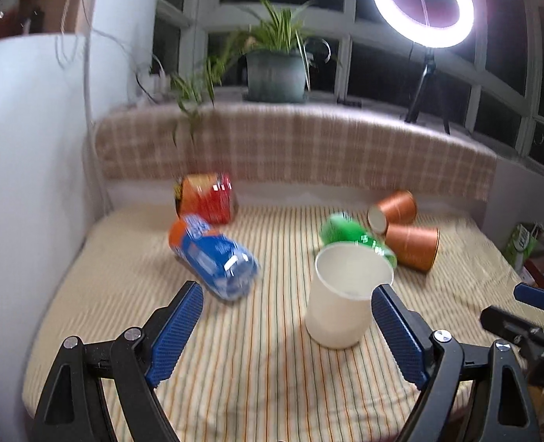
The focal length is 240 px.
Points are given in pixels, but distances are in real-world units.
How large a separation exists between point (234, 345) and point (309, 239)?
0.223 m

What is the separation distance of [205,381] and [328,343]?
0.132m

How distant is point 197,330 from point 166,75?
0.640 m

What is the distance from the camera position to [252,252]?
0.365m

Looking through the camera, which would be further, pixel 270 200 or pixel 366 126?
pixel 270 200

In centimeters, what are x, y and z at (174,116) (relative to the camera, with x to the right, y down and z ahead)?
(-17.7, -18.5, 37.8)

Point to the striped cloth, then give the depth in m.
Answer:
(276,369), 0.208 m

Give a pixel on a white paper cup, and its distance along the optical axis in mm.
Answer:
[343, 298], 182 mm

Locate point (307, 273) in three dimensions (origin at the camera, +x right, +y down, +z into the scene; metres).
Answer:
(0.050, 0.074, 0.331)

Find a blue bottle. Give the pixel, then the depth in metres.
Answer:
(214, 263), 0.263 metres

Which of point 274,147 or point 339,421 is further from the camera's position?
point 274,147

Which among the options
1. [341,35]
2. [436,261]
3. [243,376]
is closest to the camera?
[243,376]

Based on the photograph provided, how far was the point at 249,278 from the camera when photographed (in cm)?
28.2

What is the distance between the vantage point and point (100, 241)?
0.358 m

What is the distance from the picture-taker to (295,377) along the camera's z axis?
20.0cm

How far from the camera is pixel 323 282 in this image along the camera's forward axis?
190 millimetres

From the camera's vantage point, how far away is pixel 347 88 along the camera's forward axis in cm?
103.4

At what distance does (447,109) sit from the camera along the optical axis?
107.7 centimetres

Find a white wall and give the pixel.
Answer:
(22, 169)

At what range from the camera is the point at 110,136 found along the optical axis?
15.09 inches

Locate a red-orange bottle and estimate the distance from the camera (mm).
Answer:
(205, 200), 385 mm

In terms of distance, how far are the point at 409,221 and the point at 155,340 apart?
466 mm

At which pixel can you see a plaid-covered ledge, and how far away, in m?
(292,150), 0.416 m
